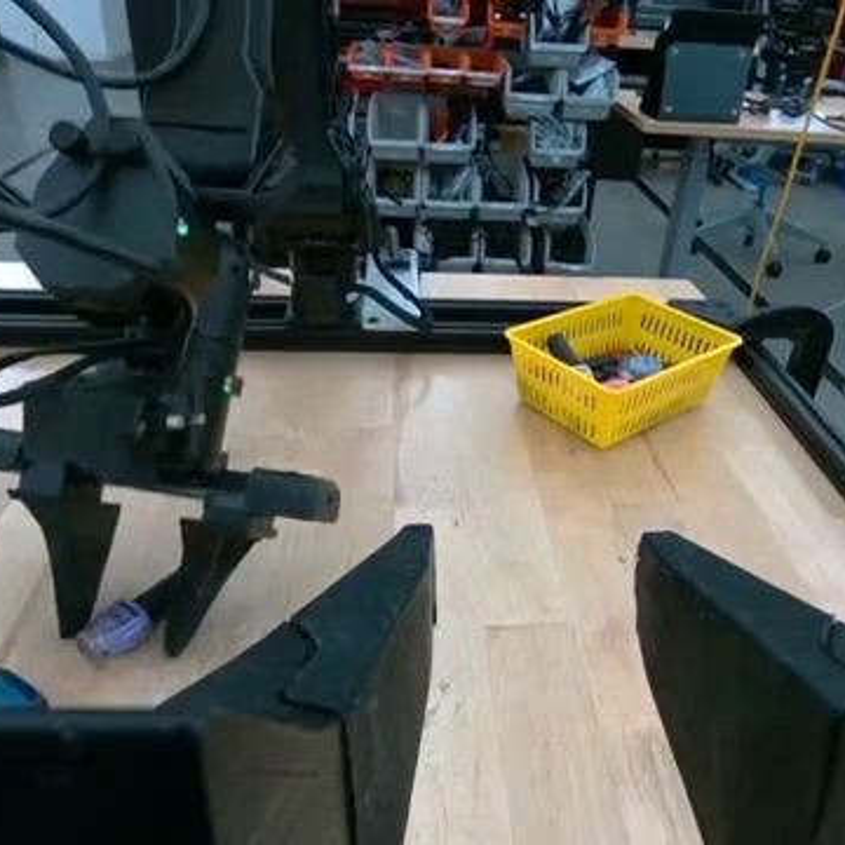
### The yellow bin width?
a) 172 millimeters b) 90 millimeters
a

### Tell me the distance from the viewpoint to the yellow bin.
a) 2222 millimeters b) 1201 millimeters c) 351 millimeters d) 650 millimeters
d

